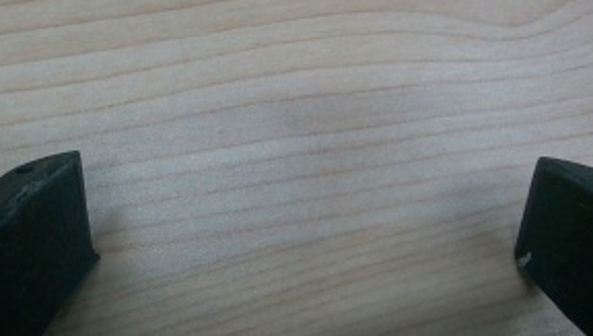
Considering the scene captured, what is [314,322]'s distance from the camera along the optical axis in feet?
0.303

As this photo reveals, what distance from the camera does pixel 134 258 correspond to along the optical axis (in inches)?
3.72

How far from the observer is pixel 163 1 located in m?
0.123

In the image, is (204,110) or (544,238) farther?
(204,110)

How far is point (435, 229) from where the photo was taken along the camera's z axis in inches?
4.03

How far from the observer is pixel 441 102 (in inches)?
4.57

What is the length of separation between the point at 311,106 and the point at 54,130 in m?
0.064

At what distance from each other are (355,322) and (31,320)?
60mm

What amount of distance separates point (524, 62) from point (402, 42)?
0.106 ft

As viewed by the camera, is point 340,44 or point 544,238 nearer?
point 544,238

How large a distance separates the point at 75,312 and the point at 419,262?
7.3 cm

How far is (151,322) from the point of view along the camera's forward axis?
9.0 centimetres

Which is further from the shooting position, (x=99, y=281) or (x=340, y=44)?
(x=340, y=44)

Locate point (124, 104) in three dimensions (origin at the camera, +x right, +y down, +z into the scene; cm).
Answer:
(-4.3, -1.6, 10.9)

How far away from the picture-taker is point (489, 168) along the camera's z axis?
0.110m

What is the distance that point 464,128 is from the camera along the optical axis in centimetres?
11.3

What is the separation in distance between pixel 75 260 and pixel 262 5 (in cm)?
8.4

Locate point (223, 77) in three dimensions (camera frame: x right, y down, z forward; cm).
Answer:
(-1.9, -2.3, 11.4)

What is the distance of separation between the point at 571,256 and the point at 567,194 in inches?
0.41

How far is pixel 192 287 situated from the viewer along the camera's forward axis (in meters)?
0.093

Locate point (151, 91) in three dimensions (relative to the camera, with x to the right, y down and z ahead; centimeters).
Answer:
(-3.7, -1.9, 11.1)
